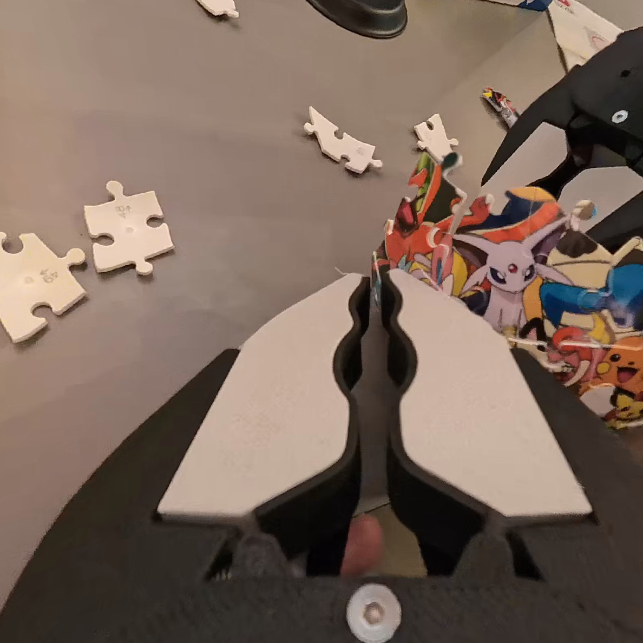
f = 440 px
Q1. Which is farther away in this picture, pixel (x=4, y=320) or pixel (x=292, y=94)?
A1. Pixel (x=292, y=94).

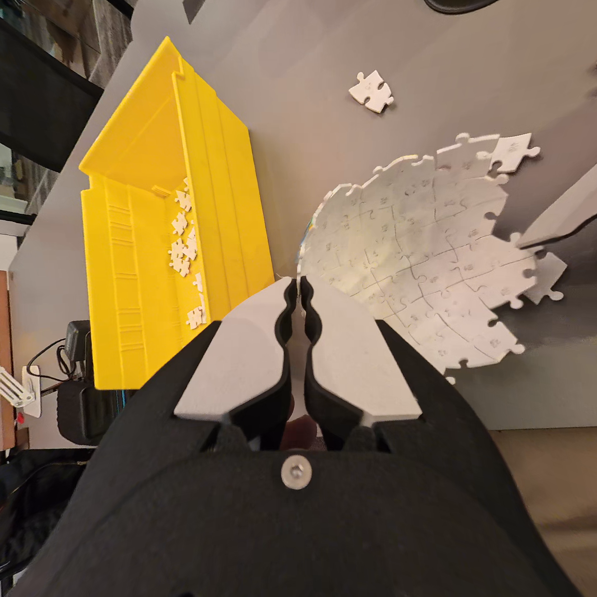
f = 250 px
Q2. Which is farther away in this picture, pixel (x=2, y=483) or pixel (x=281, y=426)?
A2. Pixel (x=2, y=483).

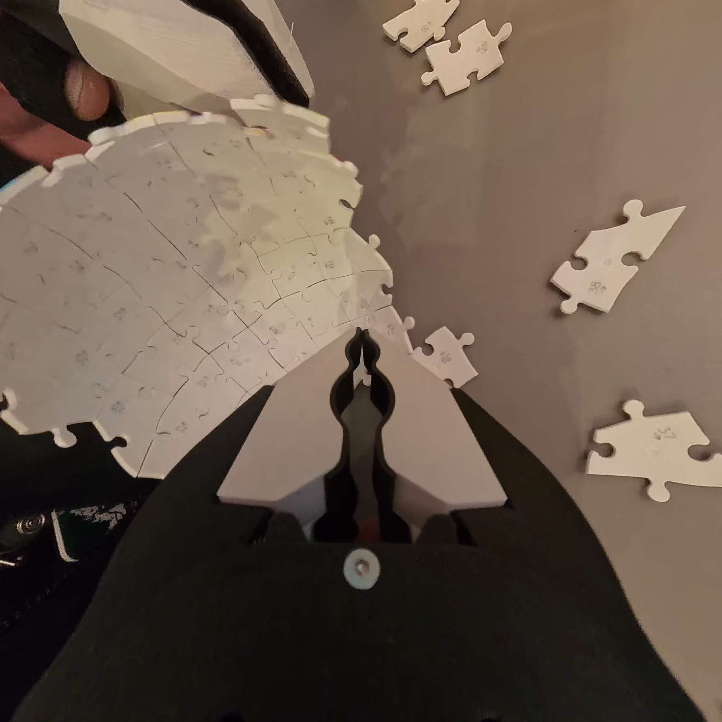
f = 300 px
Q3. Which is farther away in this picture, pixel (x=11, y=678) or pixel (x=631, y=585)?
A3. Pixel (x=11, y=678).

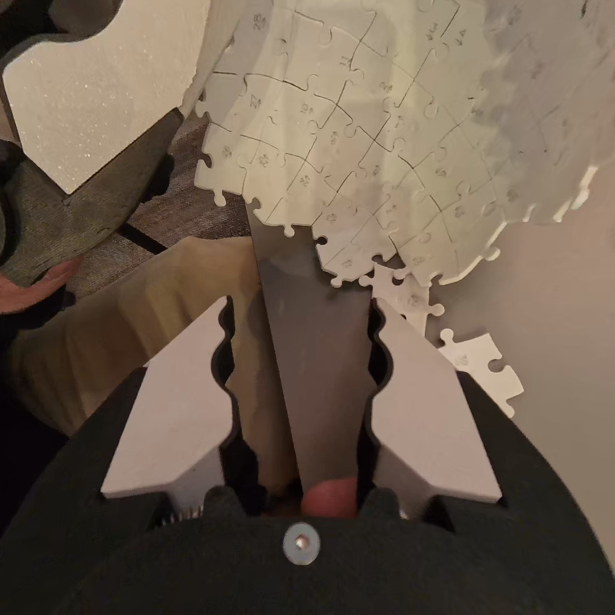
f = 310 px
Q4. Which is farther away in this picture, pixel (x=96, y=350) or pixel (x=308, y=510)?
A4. Pixel (x=96, y=350).

